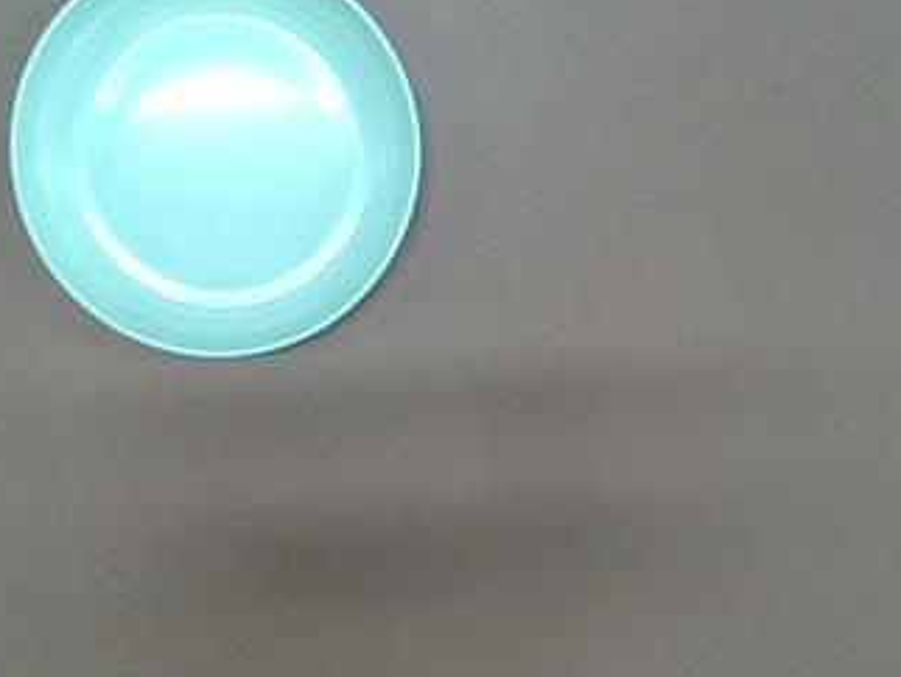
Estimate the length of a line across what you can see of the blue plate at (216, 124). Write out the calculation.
True span: about 19.8 cm
Edges: (12, 151), (418, 151)
Span in the image = 418 - 12 = 406 px
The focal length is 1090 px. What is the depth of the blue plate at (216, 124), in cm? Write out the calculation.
Distance from the camera = focal length * true span / span in the image = 1090 * 19.8 / 406 = 53.2 cm
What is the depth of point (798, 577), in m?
0.590
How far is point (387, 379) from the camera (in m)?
0.569
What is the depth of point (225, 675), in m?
0.591
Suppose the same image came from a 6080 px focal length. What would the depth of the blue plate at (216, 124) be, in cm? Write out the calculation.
Distance from the camera = focal length * true span / span in the image = 6080 * 19.8 / 406 = 296.5 cm
